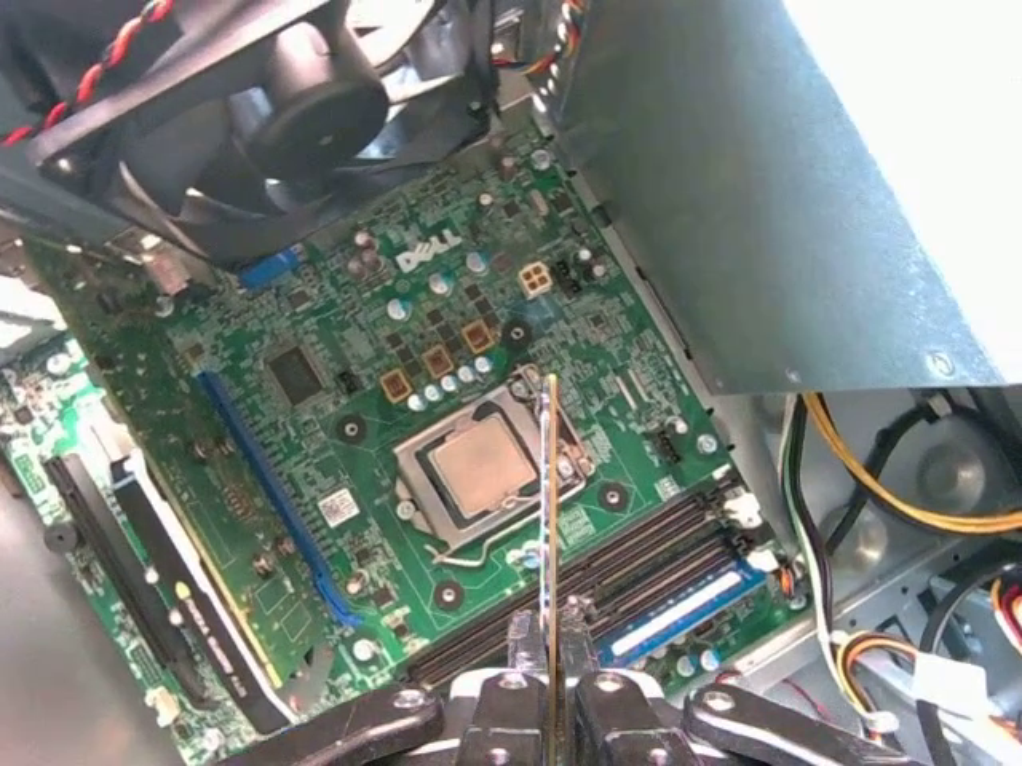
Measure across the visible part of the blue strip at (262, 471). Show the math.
Physical size ≈ 10.9 cm
Edge pixels: (206, 372), (350, 626)
Apparent size = √((350 - 206)² + (626 - 372)²) = 292 px
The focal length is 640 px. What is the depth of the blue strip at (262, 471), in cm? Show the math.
Depth = focal length × physical size / apparent size = 640 × 10.9 / 292 = 23.9 cm
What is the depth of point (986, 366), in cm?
11.6
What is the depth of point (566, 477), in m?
0.249
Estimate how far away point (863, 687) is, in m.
0.234
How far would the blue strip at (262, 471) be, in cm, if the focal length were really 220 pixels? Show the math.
Depth = focal length × physical size / apparent size = 220 × 10.9 / 292 = 8.2 cm
